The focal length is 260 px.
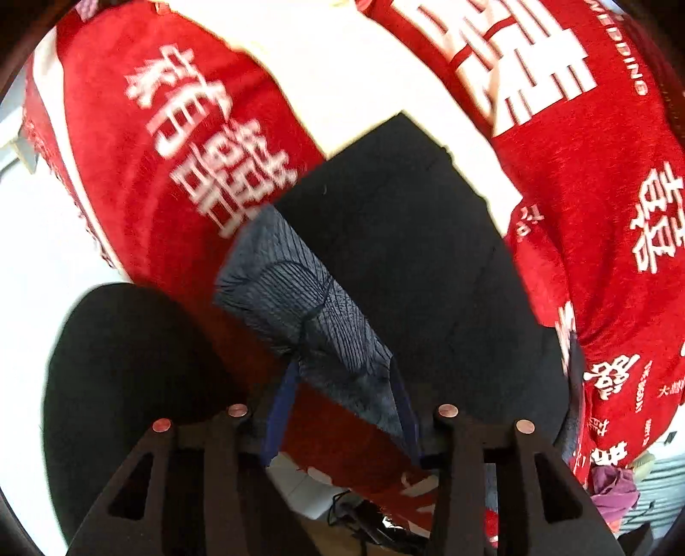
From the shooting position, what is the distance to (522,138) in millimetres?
332

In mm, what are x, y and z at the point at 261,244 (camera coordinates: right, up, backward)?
(-37, 21, -113)

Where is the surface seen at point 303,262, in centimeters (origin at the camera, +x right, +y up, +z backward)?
(-1.9, 1.3, -12.1)

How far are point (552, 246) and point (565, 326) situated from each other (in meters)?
0.165

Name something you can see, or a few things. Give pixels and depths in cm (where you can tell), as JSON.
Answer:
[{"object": "red blanket", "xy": [599, 214]}, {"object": "grey waistband", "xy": [299, 308], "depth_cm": 12.0}, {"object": "pants", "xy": [406, 265]}]

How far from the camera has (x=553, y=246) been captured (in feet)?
1.358

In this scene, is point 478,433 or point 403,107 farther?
point 403,107

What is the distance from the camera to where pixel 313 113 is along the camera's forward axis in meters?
0.162

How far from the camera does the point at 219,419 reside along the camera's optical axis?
68mm

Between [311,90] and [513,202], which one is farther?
[513,202]

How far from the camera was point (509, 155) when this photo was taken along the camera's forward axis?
37.0cm

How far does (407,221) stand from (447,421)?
13.3 cm

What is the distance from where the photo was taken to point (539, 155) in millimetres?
335

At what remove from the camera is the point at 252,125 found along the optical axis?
14.1 centimetres

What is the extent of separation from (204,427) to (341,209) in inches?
5.30

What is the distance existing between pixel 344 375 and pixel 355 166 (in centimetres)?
13.2

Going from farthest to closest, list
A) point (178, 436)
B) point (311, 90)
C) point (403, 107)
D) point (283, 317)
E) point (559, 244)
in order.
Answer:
point (559, 244), point (403, 107), point (311, 90), point (283, 317), point (178, 436)

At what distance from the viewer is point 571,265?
1.340 feet
